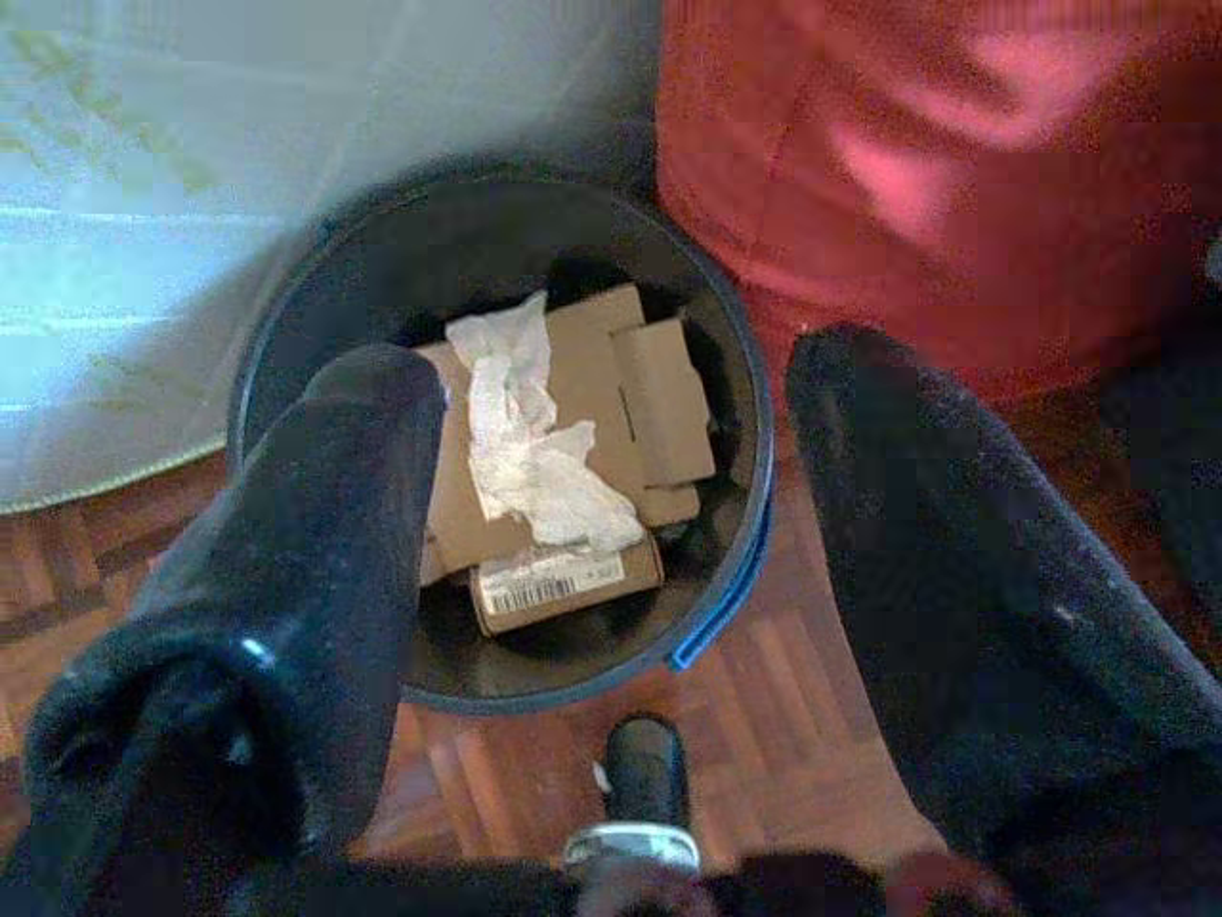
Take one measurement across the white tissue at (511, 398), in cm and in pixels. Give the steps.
Actual size ≈ 16.9 cm
Edges: (478, 318), (572, 544)
Apparent size = √((572 − 478)² + (544 − 318)²) = 245 px
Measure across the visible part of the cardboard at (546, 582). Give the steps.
Actual size ≈ 12.6 cm
Edges: (474, 603), (658, 550)
Apparent size = √((658 − 474)² + (603 − 550)²) = 191 px
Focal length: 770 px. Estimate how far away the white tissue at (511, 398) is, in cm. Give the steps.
Distance from the camera = focal length × actual size ÷ apparent size = 770 × 16.9 ÷ 245 = 53.1 cm
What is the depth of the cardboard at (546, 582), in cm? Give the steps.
Distance from the camera = focal length × actual size ÷ apparent size = 770 × 12.6 ÷ 191 = 50.8 cm
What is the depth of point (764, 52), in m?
0.24
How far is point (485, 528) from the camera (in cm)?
53.4
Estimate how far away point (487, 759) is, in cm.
65.5
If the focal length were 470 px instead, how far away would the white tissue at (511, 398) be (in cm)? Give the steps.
Distance from the camera = focal length × actual size ÷ apparent size = 470 × 16.9 ÷ 245 = 32.4 cm
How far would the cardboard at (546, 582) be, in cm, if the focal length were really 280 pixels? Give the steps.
Distance from the camera = focal length × actual size ÷ apparent size = 280 × 12.6 ÷ 191 = 18.5 cm
